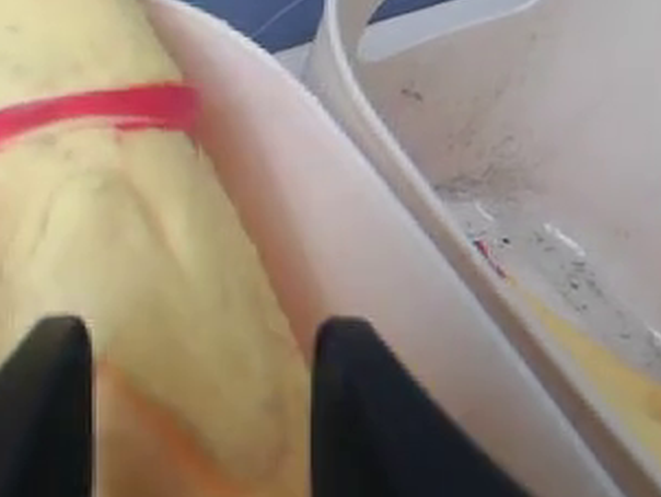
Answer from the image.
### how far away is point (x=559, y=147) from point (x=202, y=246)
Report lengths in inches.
9.4

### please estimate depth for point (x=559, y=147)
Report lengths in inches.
14.6

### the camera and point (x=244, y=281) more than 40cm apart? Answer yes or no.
No.

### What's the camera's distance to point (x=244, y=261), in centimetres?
16.2

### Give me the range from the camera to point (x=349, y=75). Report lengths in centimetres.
20.2

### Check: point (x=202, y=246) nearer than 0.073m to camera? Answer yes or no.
No.

